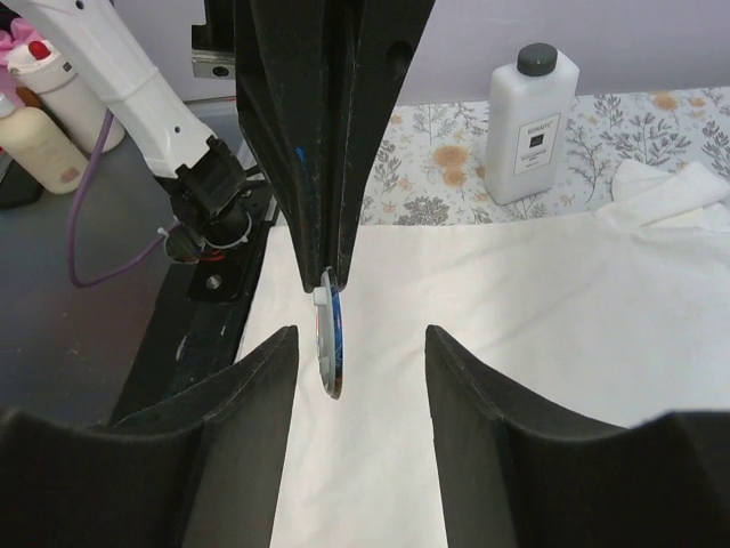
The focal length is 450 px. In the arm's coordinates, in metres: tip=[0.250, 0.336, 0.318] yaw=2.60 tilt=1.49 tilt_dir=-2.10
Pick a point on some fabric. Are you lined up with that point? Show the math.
Fabric: pixel (599, 308)
Going straight down, the gripper lands at: (415, 497)
Error right in the image ≈ 0.199 m
Error up in the image ≈ 0.168 m
Image right, in the arm's axes = (cos(yaw), sin(yaw)) = (cos(2.60), sin(2.60)) = (-0.857, 0.516)
Image up, in the arm's axes = (-sin(yaw), cos(yaw)) = (-0.516, -0.857)
Move = error right * image right + error up * image up = 0.199 * (-0.857, 0.516) + 0.168 * (-0.516, -0.857) = (-0.257, -0.041) m
Goal = tip + move = (0.250, 0.336) + (-0.257, -0.041) = (-0.007, 0.295) m
Length of the move = sqrt((-0.257)^2 + (-0.041)^2) = 0.260 m
Lined up (within 0.02 m)? 0.260 >= 0.02, so no
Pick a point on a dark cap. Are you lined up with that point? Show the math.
Dark cap: pixel (538, 57)
Going straight down, the gripper lands at: (415, 497)
Error right in the image ≈ 0.148 m
Error up in the image ≈ 0.338 m
Image right, in the arm's axes = (cos(yaw), sin(yaw)) = (cos(2.60), sin(2.60)) = (-0.857, 0.516)
Image up, in the arm's axes = (-sin(yaw), cos(yaw)) = (-0.516, -0.857)
Move = error right * image right + error up * image up = 0.148 * (-0.857, 0.516) + 0.338 * (-0.516, -0.857) = (-0.301, -0.213) m
Goal = tip + move = (0.250, 0.336) + (-0.301, -0.213) = (-0.051, 0.123) m
Length of the move = sqrt((-0.301)^2 + (-0.213)^2) = 0.369 m
Lined up (within 0.02 m)? 0.369 >= 0.02, so no
